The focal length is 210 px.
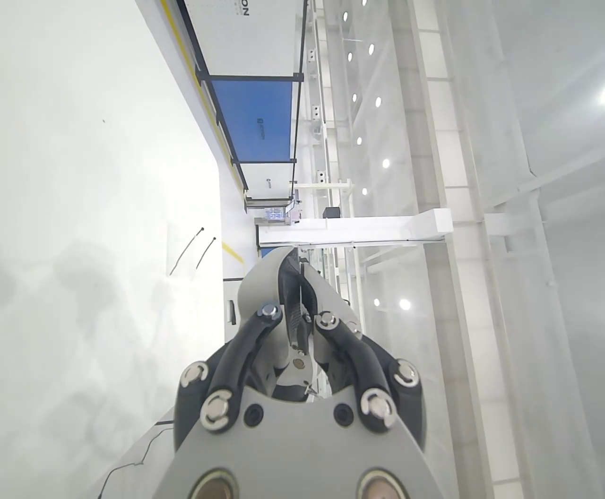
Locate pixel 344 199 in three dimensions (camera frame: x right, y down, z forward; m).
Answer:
(1.065, -1.274, 4.765)

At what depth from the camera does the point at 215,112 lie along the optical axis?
6.240ft

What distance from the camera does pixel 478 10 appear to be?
10.090 ft

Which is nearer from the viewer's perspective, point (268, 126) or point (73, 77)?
point (73, 77)

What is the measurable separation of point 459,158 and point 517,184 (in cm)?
91.1

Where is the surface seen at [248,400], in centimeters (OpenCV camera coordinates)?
(-1.5, 4.4, 6.4)

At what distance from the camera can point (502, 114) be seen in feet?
9.45

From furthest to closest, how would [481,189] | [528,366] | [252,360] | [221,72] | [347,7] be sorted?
[347,7]
[481,189]
[528,366]
[221,72]
[252,360]

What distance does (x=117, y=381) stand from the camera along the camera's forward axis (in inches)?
9.05

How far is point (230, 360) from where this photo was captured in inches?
2.84

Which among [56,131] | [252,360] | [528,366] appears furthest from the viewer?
[528,366]

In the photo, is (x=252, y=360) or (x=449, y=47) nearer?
(x=252, y=360)

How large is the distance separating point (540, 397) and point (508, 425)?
0.58 meters

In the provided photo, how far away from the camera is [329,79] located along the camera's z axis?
4905 millimetres

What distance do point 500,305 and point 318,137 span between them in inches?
179.38

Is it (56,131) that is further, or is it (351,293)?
(351,293)

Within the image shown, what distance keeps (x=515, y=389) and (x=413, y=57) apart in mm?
5351

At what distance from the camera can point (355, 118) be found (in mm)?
4818

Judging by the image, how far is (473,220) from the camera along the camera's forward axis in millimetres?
3190

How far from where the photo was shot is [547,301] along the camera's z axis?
244.1cm

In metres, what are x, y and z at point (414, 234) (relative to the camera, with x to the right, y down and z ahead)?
(1.916, -0.341, 3.447)

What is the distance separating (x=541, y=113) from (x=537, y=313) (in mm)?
2358

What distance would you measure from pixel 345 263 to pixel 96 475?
193.25 inches
